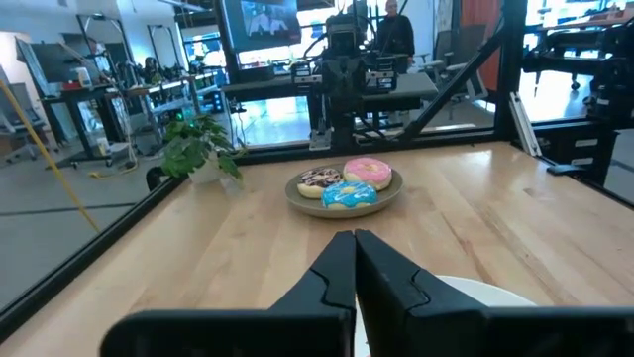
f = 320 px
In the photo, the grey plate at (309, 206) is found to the left of the gripper.
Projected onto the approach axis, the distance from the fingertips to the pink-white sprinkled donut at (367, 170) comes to 39.3 cm.
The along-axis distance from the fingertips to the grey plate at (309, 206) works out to 34.9 cm.
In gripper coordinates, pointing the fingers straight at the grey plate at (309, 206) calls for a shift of 2.6 cm left and 14.7 cm down.
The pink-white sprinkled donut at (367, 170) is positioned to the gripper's right.
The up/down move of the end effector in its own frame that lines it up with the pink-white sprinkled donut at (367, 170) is 10.3 cm down.
